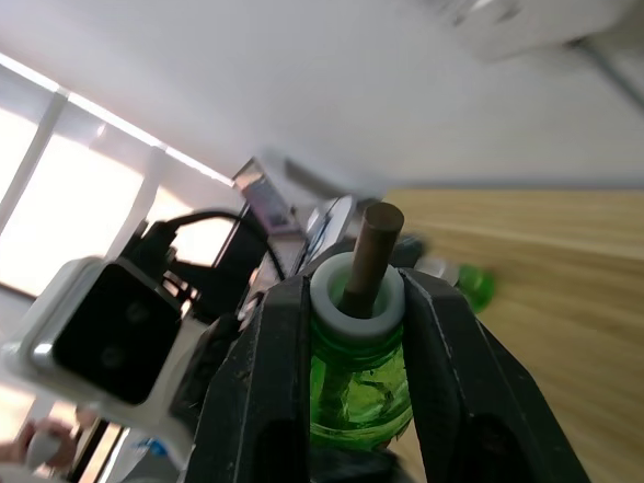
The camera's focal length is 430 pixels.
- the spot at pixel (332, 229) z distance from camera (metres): 0.817
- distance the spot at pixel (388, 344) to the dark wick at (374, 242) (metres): 0.024
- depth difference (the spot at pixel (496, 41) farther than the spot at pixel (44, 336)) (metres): 0.067
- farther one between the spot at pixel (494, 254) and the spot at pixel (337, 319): spot at pixel (494, 254)
